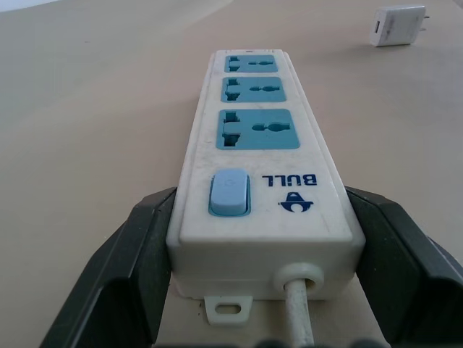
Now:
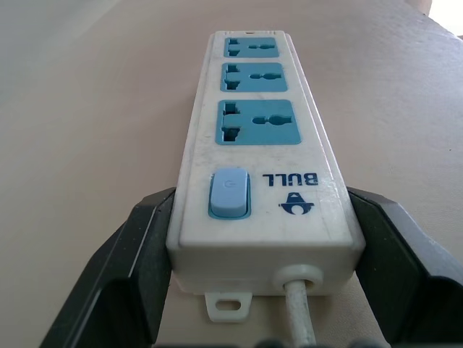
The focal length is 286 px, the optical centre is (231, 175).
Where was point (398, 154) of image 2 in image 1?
out of view
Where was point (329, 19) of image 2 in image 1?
[431, 58]
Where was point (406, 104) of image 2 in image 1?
out of view
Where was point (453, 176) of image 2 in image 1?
out of view
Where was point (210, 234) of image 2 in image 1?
moved
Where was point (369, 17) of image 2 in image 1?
out of view
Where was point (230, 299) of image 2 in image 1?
moved
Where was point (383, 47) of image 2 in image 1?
out of view
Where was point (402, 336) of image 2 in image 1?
on the gripper
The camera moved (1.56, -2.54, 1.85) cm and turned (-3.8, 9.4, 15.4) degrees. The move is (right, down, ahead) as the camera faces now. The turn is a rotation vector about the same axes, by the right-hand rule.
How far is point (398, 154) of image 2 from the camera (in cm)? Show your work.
Same point in image 1: out of view, so can't triangulate
Depth ≈ 14.4 cm
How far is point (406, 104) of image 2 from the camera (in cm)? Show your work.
Same point in image 1: out of view, so can't triangulate
Depth ≈ 17.3 cm
